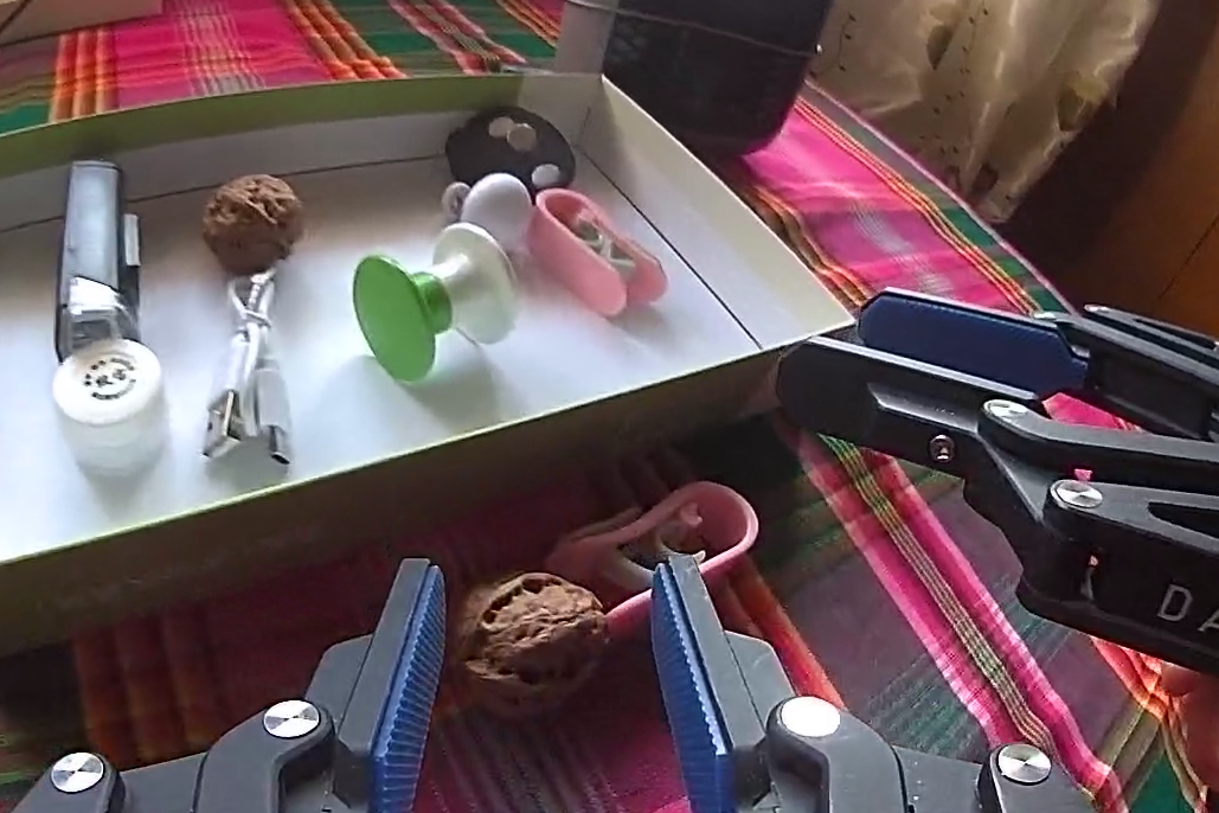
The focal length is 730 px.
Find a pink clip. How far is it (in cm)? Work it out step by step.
Pixel: (576, 241)
Endpoints: (536, 205), (643, 303)
Span in pixels = sqrt((643 - 536)**2 + (303 - 205)**2) = 145 px
Real span ~ 4.6 cm
Distance from the camera = focal length * real span / span in pixels = 730 * 4.6 / 145 = 23.2 cm
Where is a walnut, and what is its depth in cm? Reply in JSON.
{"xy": [530, 637], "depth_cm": 12.5}
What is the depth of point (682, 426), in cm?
18.8
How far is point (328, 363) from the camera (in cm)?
18.5
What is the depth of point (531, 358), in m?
0.205
